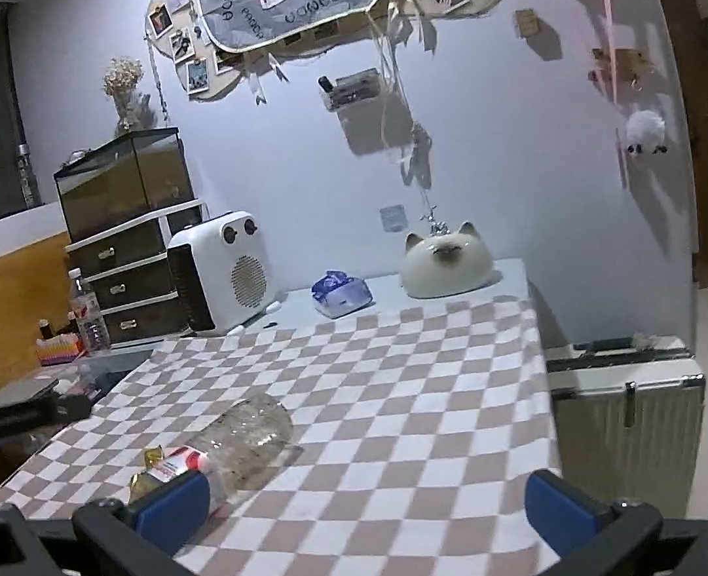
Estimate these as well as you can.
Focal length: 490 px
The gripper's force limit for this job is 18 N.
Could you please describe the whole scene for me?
A table with a checkered cloth fills the foreground, with a clear bottle lying on its side and dark gripper fingers with blue pads at the bottom edge. Behind it are a white appliance with two knobs, a small drawer unit, a purple and white packet and a cream item with a cat-like face. Photos and decorations hang on the pale wall, and a ribbed case stands to the right.
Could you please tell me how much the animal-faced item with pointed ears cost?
I'm sorry, but the photo doesn't show what it cost.
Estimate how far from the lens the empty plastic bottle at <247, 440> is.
about 44.8 cm
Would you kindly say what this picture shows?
It shows a room with a checkered cloth over a table, a clear plastic bottle lying on it, and various household items along the wall behind.
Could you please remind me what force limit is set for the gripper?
The gripper's force limit is set to 18 N.
